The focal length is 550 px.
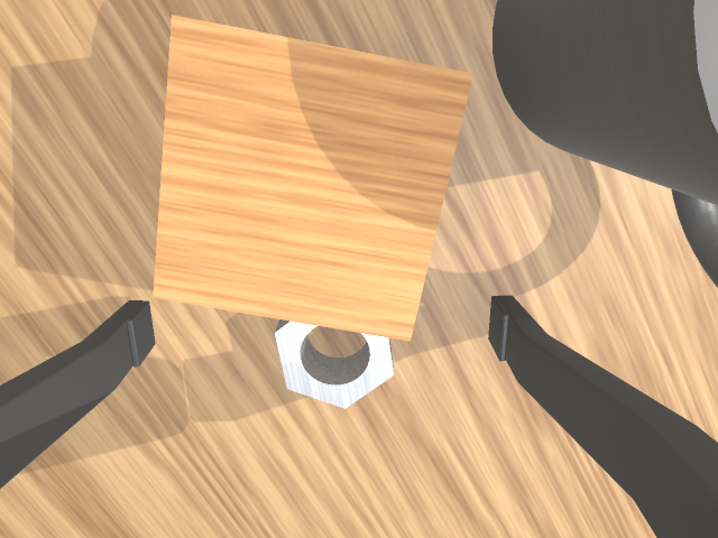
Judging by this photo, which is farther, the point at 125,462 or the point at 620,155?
the point at 125,462

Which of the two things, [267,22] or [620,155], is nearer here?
[620,155]

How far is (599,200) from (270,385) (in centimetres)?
11.8

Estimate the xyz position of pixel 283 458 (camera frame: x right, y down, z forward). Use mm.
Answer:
(-26, 66, 193)

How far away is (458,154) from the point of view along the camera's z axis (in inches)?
6.23

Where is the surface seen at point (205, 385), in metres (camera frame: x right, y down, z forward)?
(-0.051, 0.039, 0.184)

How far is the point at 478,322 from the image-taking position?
0.175 m

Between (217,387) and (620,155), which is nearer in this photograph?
(620,155)

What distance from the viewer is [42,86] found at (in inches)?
6.05

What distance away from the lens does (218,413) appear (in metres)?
0.187

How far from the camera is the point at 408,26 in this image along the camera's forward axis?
0.484 ft

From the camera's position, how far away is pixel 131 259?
0.557 feet

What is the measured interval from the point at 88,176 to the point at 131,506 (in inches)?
4.70

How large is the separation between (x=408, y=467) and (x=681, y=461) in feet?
0.373

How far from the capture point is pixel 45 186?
0.534 feet

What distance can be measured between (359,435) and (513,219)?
0.291 ft

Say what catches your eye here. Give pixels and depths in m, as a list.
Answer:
- block (302, 177): 0.106 m
- nut (330, 371): 0.171 m

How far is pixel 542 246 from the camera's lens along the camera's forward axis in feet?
0.548
